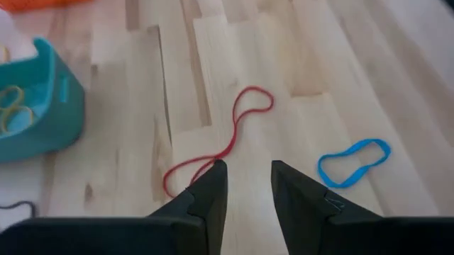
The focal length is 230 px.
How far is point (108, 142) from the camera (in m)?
0.235
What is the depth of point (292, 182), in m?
0.080
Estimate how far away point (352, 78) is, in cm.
25.2
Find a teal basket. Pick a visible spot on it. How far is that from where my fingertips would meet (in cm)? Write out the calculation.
Where the fingertips would meet: pixel (250, 169), depth ≈ 11.0 cm
Teal basket: pixel (40, 74), depth ≈ 24.7 cm
Ahead = object depth - fingertip depth = 24.7 - 11.0 = 13.7 cm
Right of the fingertips ≈ -21.6 cm
Down from the fingertips ≈ -8.0 cm
Straight-line distance = √(ahead² + right² + down²) = √(13.7² + (-21.6)² + (-8.0)²) = 26.8 cm
